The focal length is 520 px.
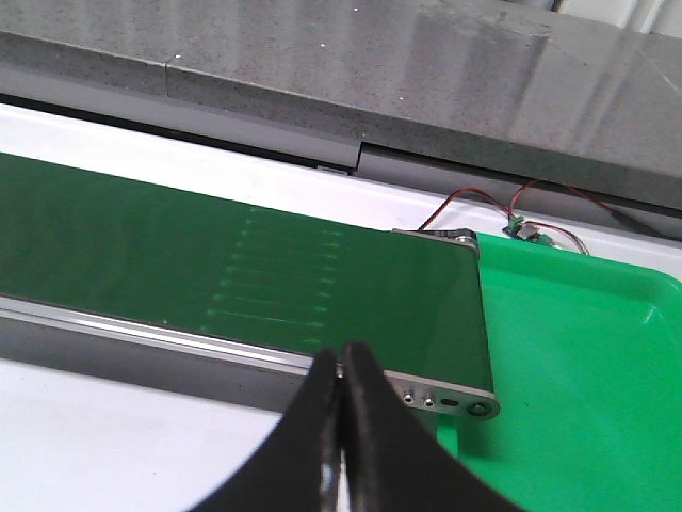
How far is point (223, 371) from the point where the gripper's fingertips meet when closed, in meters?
0.264

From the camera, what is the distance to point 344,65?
659 mm

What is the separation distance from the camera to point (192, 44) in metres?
0.628

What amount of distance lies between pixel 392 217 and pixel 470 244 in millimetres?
145

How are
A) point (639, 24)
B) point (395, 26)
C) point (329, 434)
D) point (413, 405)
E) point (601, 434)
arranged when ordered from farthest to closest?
1. point (639, 24)
2. point (395, 26)
3. point (601, 434)
4. point (413, 405)
5. point (329, 434)

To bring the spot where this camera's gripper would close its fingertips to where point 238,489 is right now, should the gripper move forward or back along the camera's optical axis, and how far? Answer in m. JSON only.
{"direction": "back", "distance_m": 0.052}

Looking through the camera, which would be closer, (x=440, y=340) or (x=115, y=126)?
(x=440, y=340)

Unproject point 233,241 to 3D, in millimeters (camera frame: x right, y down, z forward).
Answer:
(-82, -2, 414)

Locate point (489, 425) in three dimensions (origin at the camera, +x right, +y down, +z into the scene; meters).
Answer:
(0.116, 0.138, 0.403)

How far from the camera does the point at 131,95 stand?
0.604 meters

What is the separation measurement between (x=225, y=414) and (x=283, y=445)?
32.6 centimetres

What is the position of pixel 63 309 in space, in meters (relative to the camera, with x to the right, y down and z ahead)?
(-0.177, 0.043, 0.341)

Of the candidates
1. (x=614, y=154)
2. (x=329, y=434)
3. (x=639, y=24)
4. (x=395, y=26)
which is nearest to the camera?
(x=329, y=434)

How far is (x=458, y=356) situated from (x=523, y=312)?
17.3 cm

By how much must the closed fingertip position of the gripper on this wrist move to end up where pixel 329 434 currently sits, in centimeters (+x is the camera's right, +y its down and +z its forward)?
(-0.4, -0.3, -3.7)

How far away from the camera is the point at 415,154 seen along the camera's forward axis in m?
0.624

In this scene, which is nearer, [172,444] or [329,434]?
[329,434]

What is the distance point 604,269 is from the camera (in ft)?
1.744

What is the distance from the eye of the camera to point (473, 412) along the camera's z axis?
13.75 inches

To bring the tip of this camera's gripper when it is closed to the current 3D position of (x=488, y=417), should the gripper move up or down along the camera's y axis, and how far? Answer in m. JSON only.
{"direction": "down", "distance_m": 0.083}

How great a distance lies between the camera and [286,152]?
2.075ft

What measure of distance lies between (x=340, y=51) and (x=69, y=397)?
0.520m

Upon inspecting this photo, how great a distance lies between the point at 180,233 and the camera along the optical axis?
0.411 meters

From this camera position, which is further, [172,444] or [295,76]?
[295,76]

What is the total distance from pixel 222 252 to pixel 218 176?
8.43 inches

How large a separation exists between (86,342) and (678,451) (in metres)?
0.448

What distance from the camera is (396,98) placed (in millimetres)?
609
